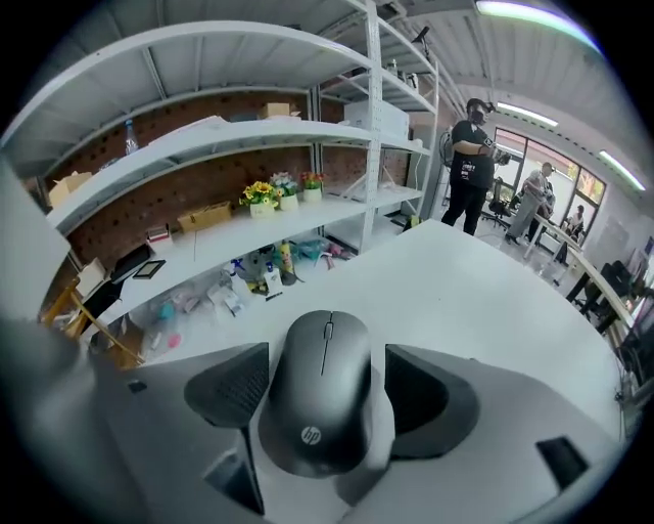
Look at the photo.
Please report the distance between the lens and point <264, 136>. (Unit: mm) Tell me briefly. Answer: The camera is separated from point <264, 136> by 444 millimeters.
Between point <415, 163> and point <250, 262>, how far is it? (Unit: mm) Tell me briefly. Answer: The vector from point <250, 262> to point <415, 163> has a length of 2441 millimeters.
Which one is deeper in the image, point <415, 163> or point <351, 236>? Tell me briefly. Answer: Seen from the camera, of point <351, 236> and point <415, 163> the further one is point <415, 163>.
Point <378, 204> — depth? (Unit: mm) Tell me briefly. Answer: From the viewpoint of this photo, point <378, 204> is 985 millimeters away.
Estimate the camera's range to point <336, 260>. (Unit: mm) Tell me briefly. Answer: The camera is separated from point <336, 260> by 1142 millimeters.
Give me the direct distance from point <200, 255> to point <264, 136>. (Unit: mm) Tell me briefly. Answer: The distance separating point <200, 255> and point <264, 136> is roughly 523 millimeters.
